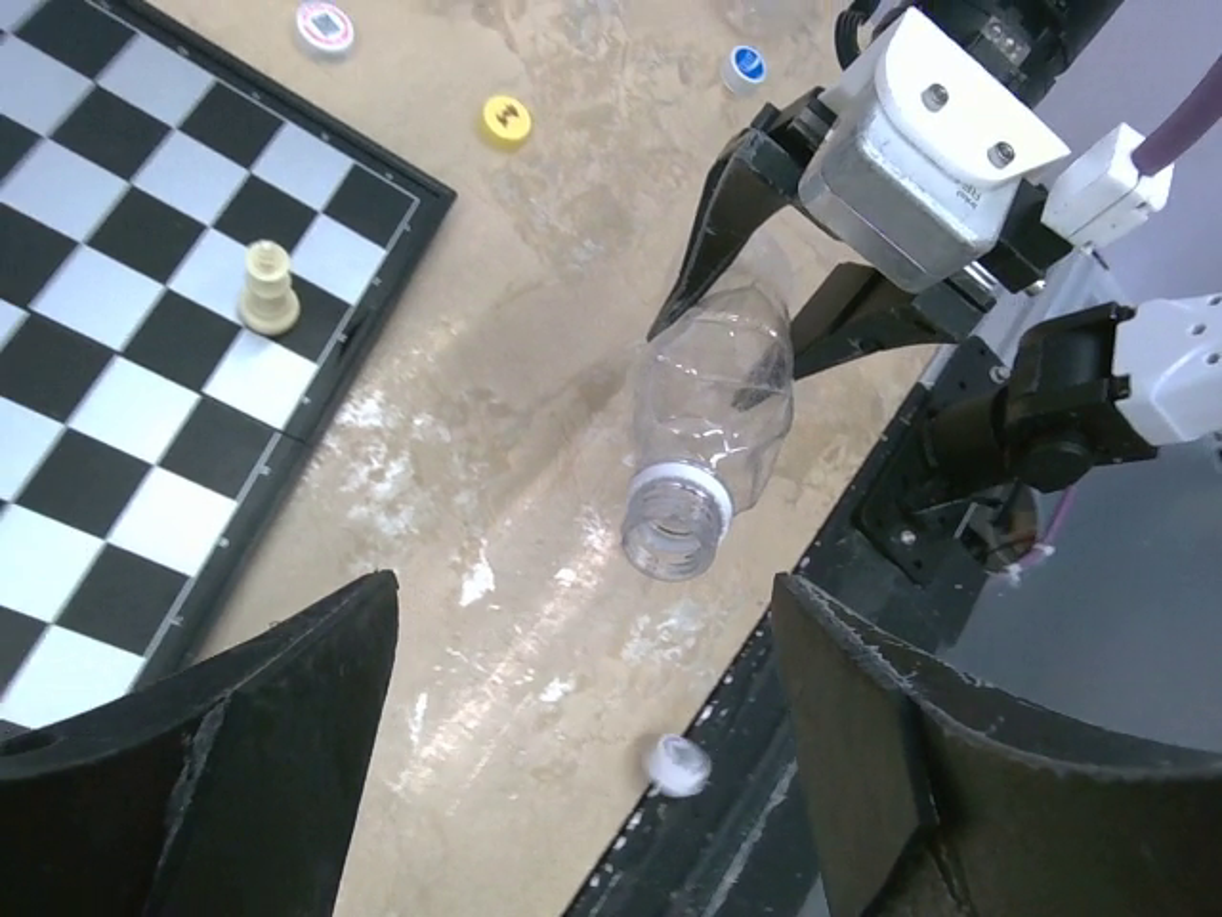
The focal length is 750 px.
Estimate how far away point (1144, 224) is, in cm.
62.3
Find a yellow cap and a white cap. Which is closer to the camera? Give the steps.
Yellow cap: at (506, 119), depth ≈ 43.2 cm
White cap: at (676, 763), depth ≈ 37.7 cm
Depths: 37.7 < 43.2
Closer to the camera: white cap
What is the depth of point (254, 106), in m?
0.361
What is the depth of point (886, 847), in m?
0.085
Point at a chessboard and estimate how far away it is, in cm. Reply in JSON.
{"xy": [159, 425], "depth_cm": 31.4}
